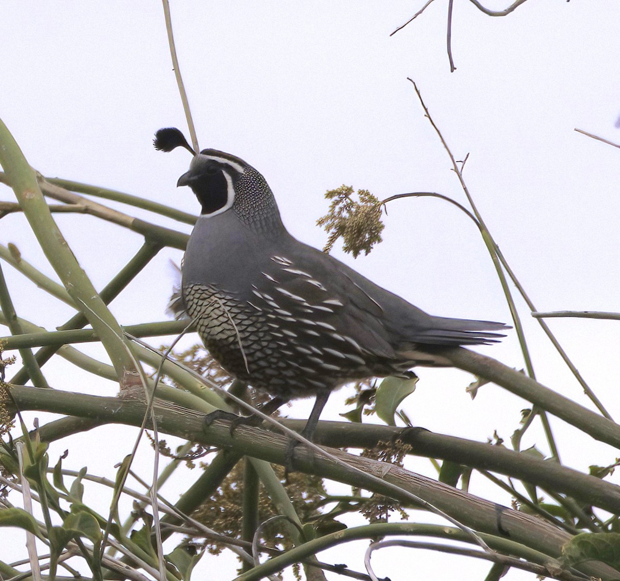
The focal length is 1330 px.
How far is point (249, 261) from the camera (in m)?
0.88
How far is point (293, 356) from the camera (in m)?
0.86
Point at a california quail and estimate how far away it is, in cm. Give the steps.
Position in the image: (293, 297)
Opposite edges: (154, 141), (402, 374)
Apparent size = √((402 - 154)² + (374 - 141)²) = 340 px
Actual size ≈ 22.5 cm
Depth = focal length × actual size / apparent size = 1330 × 22.5 / 340 = 88.0 cm
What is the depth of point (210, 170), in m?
0.94
